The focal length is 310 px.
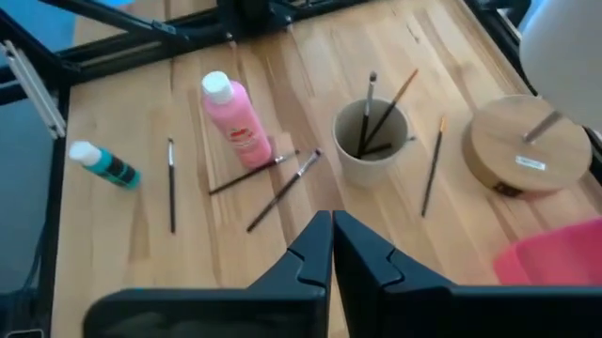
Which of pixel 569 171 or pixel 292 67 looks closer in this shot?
pixel 569 171

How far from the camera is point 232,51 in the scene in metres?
0.541

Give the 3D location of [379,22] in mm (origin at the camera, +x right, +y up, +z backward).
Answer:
(127, 260, -534)

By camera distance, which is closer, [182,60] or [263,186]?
[263,186]

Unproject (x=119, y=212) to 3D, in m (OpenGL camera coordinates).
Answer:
(-0.271, -0.063, -0.438)

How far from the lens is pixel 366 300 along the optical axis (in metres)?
0.066

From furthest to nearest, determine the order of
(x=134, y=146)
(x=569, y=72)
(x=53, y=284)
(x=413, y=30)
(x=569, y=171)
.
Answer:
(x=413, y=30) → (x=134, y=146) → (x=53, y=284) → (x=569, y=171) → (x=569, y=72)

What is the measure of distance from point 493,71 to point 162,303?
1.828 ft

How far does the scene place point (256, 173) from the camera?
44.0 cm

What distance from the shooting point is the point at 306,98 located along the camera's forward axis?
19.08 inches

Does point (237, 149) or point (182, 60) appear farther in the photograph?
point (182, 60)

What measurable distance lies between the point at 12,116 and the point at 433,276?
73.0 cm

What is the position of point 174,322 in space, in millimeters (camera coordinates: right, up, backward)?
(-15, -18, -35)

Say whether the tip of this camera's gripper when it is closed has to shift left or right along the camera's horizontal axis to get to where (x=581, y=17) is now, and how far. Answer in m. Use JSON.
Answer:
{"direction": "right", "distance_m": 0.178}

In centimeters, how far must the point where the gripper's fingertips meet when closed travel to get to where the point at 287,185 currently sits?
31.9

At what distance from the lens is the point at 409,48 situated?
505 mm

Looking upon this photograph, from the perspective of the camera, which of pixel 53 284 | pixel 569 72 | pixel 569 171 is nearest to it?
pixel 569 72

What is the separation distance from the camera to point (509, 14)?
499mm

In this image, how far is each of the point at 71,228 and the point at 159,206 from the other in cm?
13.2

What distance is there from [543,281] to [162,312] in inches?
17.49

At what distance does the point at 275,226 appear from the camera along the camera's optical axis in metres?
0.407

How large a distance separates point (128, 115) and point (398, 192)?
0.450m

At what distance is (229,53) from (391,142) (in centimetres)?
35.0

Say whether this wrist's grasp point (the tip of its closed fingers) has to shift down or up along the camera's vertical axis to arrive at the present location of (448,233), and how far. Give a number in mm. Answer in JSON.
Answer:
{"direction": "down", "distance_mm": 62}

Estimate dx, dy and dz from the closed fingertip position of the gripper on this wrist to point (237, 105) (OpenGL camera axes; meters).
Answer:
(-0.085, 0.086, -0.215)

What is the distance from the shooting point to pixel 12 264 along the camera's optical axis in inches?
16.52

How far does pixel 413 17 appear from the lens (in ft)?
1.741
